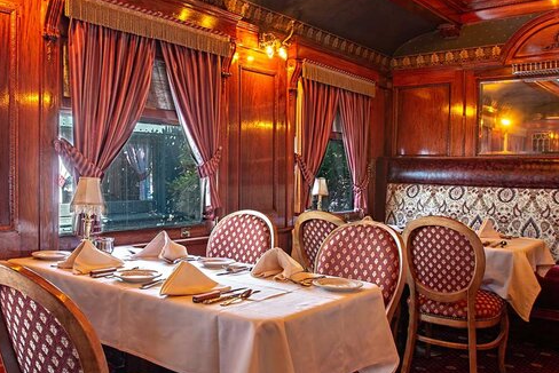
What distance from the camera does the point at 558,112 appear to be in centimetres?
578

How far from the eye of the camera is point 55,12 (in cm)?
347

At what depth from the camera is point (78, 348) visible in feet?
4.68

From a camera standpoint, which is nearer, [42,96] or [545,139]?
[42,96]

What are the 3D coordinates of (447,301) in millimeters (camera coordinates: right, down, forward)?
(1059, 727, 3572)

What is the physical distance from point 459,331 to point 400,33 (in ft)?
10.9

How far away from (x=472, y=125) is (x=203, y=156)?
3.22 m

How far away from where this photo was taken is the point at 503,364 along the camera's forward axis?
153 inches

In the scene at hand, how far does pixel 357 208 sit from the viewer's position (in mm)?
6398

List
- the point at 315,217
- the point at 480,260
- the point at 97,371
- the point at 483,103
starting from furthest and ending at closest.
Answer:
the point at 483,103
the point at 315,217
the point at 480,260
the point at 97,371

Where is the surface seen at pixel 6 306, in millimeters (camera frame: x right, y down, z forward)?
(-789, 347, 1647)

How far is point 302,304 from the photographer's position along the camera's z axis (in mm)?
2169

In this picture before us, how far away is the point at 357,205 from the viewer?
21.0ft

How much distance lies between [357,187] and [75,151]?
3544mm

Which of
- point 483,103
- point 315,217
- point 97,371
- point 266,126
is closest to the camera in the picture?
point 97,371

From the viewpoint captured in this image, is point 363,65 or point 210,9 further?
point 363,65

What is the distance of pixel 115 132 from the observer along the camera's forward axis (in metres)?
3.82

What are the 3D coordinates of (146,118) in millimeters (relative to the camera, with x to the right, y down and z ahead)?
(-988, -503, 4263)

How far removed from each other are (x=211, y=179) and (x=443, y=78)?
3.23 metres

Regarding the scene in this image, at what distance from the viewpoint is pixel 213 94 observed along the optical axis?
4591 mm

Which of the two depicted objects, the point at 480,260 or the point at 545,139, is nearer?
the point at 480,260

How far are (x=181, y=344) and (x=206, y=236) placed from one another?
2.39 meters

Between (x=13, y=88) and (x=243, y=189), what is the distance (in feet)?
6.94
